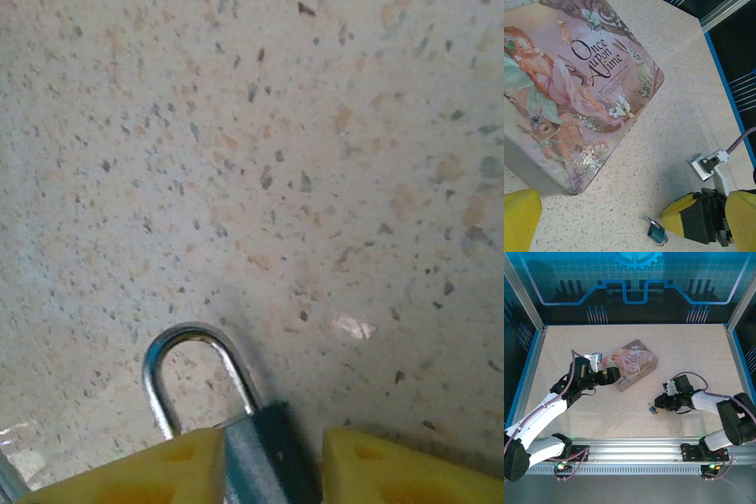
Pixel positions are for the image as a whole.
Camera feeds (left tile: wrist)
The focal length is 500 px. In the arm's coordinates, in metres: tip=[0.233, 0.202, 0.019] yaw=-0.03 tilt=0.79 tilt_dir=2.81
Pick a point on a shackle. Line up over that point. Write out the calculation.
Shackle: pixel (188, 331)
Going straight down, the gripper lands at: (316, 425)
Error right in the picture ≈ -0.027 m
Error up in the picture ≈ 0.016 m
Picture right, in the arm's axes = (cos(yaw), sin(yaw)) = (cos(-0.03), sin(-0.03)) = (1.000, -0.030)
Picture up, in the arm's axes = (-sin(yaw), cos(yaw)) = (0.030, 1.000)
Move = error right × picture right + error up × picture up = -0.027 × (1.000, -0.030) + 0.016 × (0.030, 1.000) = (-0.027, 0.017) m
Goal = tip + move = (0.233, 0.202) + (-0.027, 0.017) = (0.206, 0.219) m
Distance to move = √((-0.027)² + 0.017²) = 0.032 m
Already lined up (within 0.02 m)? 0.032 ≥ 0.02, so no
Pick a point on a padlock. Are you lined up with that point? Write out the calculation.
Padlock: pixel (262, 468)
Going straight down, the gripper lands at: (316, 425)
Error right in the picture ≈ -0.008 m
Error up in the picture ≈ -0.009 m
Picture right, in the arm's axes = (cos(yaw), sin(yaw)) = (cos(-0.03), sin(-0.03)) = (1.000, -0.030)
Picture up, in the arm's axes = (-sin(yaw), cos(yaw)) = (0.030, 1.000)
Move = error right × picture right + error up × picture up = -0.008 × (1.000, -0.030) + (-0.009) × (0.030, 1.000) = (-0.008, -0.009) m
Goal = tip + move = (0.233, 0.202) + (-0.008, -0.009) = (0.225, 0.193) m
Distance to move = √((-0.008)² + (-0.009)²) = 0.012 m
Lined up (within 0.02 m)? 0.012 < 0.02, so yes
